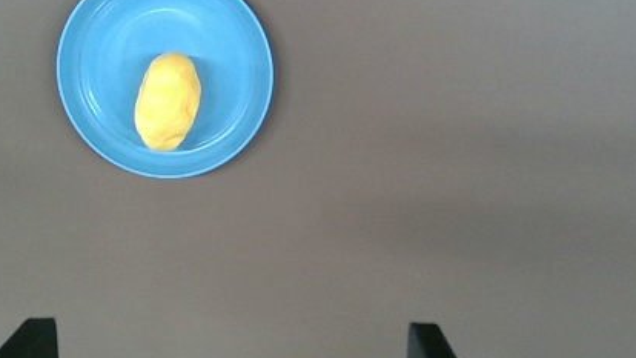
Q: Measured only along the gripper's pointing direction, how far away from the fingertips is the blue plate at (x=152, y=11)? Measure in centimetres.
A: 40.5 cm
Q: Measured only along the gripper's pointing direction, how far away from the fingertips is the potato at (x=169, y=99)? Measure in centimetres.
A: 36.2 cm
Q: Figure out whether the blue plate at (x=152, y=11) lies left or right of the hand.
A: Left
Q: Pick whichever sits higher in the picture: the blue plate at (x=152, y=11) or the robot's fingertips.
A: The blue plate at (x=152, y=11)
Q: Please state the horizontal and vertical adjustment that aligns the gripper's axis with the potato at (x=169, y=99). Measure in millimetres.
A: Left 79 mm, up 34 mm
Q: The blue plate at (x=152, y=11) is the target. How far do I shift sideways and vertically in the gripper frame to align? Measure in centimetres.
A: Left 10.1 cm, up 11.2 cm
